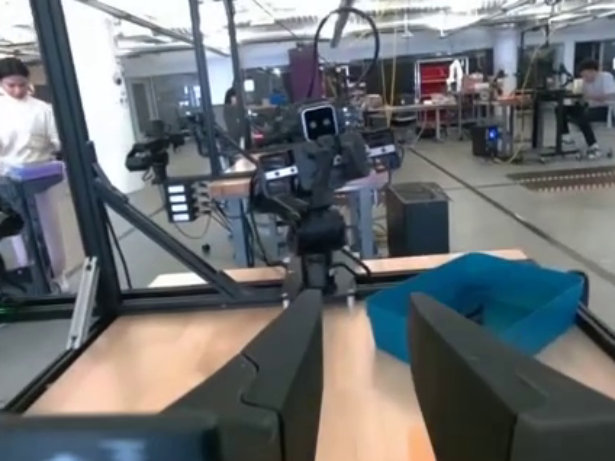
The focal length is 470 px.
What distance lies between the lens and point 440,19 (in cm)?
492.6

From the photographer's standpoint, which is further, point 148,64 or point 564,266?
point 148,64

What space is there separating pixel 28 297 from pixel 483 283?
0.796m

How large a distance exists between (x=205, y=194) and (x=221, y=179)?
10.1 centimetres

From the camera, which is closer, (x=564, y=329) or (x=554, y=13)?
(x=564, y=329)

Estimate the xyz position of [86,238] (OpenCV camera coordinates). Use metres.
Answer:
(-0.356, 0.013, 0.772)

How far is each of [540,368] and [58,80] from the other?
0.795 metres

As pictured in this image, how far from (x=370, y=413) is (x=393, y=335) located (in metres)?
0.115

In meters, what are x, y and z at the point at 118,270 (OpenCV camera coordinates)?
(-0.336, 0.071, 0.851)

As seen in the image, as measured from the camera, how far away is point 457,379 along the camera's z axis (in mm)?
76

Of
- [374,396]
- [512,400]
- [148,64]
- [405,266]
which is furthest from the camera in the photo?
[148,64]

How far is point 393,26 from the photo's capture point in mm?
4887

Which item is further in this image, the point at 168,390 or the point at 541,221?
the point at 541,221

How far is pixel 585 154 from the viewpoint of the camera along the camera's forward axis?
17.748 ft

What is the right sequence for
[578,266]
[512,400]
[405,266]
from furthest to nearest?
[578,266] → [405,266] → [512,400]

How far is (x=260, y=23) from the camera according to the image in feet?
15.004

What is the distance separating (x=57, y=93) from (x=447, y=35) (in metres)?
5.111

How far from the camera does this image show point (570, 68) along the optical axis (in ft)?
16.793

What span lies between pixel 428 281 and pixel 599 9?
18.653 ft

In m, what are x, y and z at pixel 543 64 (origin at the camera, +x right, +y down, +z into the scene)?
(2.652, -1.866, 5.159)

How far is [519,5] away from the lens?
4967 millimetres

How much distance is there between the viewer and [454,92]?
5283 millimetres

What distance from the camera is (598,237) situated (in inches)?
129.46
